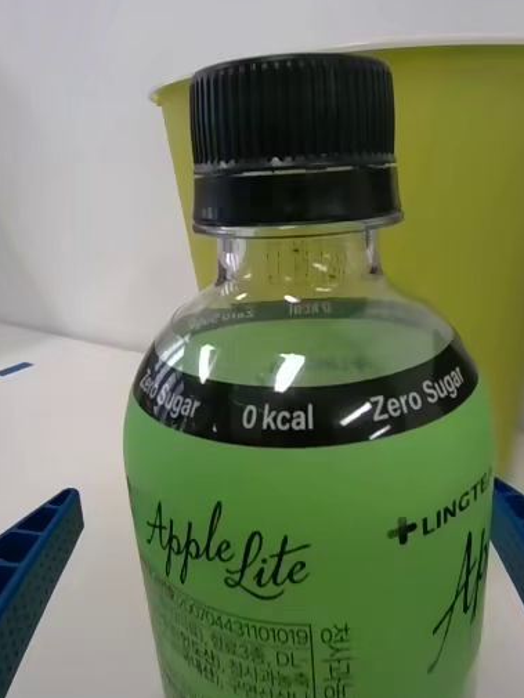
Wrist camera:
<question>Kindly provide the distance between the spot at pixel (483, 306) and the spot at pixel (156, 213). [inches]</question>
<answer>around 15.4 inches</answer>
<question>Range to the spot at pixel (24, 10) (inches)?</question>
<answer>around 21.8 inches</answer>
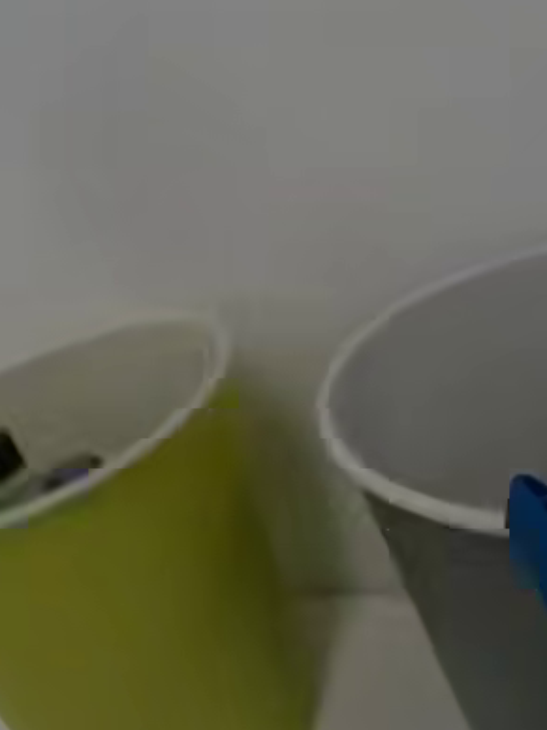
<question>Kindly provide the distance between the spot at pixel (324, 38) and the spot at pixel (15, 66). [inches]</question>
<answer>around 7.0 inches</answer>
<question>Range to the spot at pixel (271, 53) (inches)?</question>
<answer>around 13.7 inches</answer>
